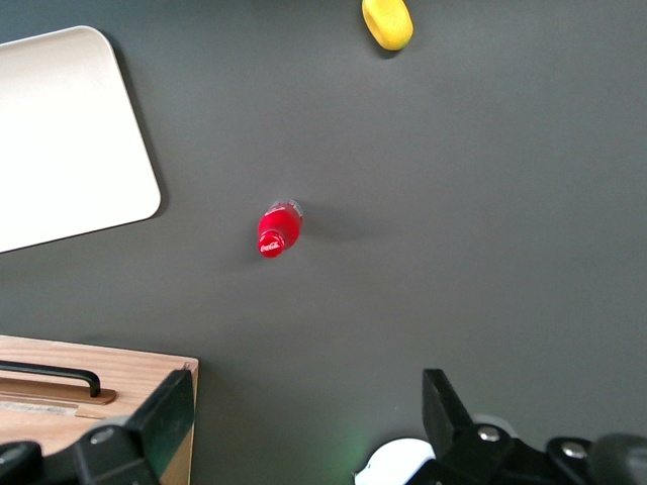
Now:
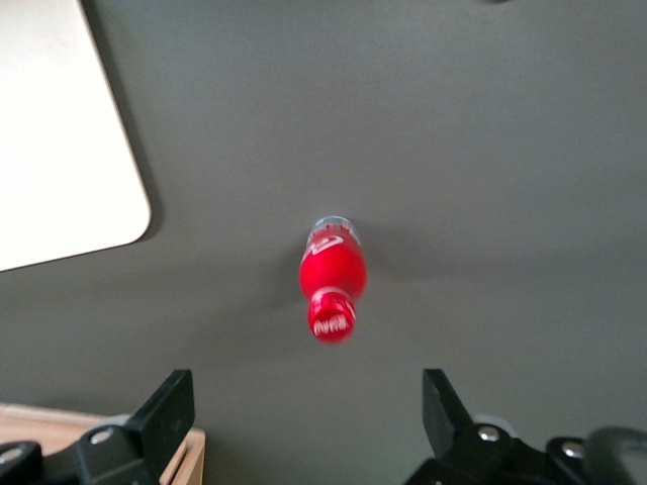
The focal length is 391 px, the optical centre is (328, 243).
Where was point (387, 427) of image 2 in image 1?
[330, 352]
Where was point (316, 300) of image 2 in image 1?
[262, 235]
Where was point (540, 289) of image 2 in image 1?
[430, 248]
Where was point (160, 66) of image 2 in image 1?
[167, 100]
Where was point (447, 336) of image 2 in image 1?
[368, 283]
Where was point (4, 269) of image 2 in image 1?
[57, 238]
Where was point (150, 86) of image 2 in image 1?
[160, 113]
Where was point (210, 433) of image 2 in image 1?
[202, 359]
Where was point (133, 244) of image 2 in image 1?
[148, 219]
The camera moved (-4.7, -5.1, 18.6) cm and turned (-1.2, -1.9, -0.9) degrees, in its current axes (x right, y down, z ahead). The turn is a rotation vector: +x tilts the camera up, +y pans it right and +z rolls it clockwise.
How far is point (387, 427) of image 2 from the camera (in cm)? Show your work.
Match in image 1: (330, 352)
Lens distortion: small
Corrected for the turn = (330, 352) rotated by (1.2, 1.9, 0.9) degrees = (341, 343)
Shift in y = 343 - 427 = -84 px
Pixels from centre = 343 - 243 = 100 px
Depth = (focal length * move down - pixels from centre * move ahead) / shift = (391 * (-5.1) - 100 * 18.6) / (-84) = (-1994.1 - 1860) / (-84) = -3854.1 / (-84) = 45.9 cm
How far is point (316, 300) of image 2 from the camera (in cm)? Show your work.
Match in image 1: (262, 235)
Lens distortion: small
Corrected for the turn = (262, 235) rotated by (1.2, 1.9, 0.9) degrees = (275, 226)
Shift in y = 226 - 300 = -74 px
Pixels from centre = 226 - 243 = -17 px
Depth = (focal length * move down - pixels from centre * move ahead) / shift = (391 * (-5.1) - (-17) * 18.6) / (-74) = (-1994.1 - (-316.2)) / (-74) = -1677.9 / (-74) = 22.7 cm
